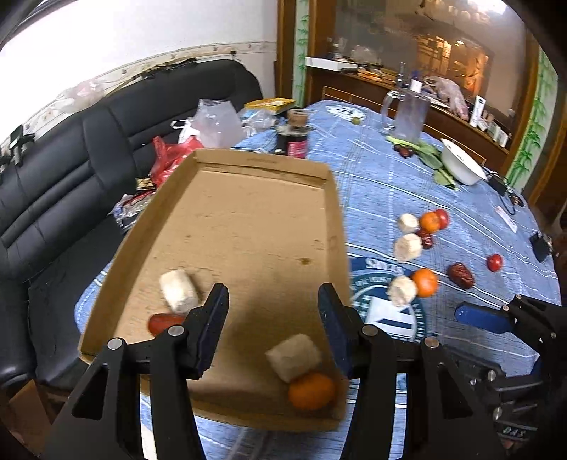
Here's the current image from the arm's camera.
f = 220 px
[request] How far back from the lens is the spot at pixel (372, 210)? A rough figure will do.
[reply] The depth is 0.29 metres.
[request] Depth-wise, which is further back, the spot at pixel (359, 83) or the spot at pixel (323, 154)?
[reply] Probably the spot at pixel (359, 83).
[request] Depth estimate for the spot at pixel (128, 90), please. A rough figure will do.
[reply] It's 0.69 metres away.
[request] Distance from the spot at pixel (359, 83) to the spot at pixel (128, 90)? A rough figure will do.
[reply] Around 1.14 metres.
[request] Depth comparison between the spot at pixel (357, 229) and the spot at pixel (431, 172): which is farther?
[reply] The spot at pixel (431, 172) is further away.
